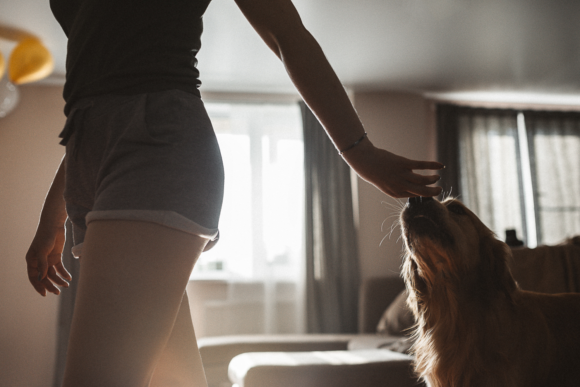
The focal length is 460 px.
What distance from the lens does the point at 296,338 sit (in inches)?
131

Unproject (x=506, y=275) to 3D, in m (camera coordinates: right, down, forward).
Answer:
(0.58, 0.22, 1.25)

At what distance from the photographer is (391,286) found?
391 centimetres

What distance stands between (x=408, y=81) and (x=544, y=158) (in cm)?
184

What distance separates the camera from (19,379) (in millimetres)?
3850

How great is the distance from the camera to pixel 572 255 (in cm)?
205

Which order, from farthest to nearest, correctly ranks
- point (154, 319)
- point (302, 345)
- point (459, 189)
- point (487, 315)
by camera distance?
point (459, 189), point (302, 345), point (487, 315), point (154, 319)

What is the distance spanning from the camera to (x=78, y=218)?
67cm

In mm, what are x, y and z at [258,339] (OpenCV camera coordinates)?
(-220, 1029, 3268)

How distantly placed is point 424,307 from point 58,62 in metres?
3.75

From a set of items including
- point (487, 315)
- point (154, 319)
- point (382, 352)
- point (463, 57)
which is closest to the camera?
point (154, 319)

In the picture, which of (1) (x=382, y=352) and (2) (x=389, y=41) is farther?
(2) (x=389, y=41)

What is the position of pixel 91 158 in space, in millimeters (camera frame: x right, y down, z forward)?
(-258, -46, 603)

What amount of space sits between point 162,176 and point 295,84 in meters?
0.23

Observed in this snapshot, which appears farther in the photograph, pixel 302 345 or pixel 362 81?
pixel 362 81

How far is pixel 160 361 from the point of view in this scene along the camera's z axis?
755 millimetres

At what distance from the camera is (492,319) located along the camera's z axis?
4.02 ft

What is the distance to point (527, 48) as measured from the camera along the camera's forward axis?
3.83 meters

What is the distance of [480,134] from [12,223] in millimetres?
4593

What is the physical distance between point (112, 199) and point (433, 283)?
0.97m

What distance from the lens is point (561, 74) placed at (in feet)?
14.6

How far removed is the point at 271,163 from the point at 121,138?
3.91m

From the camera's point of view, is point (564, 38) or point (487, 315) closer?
point (487, 315)
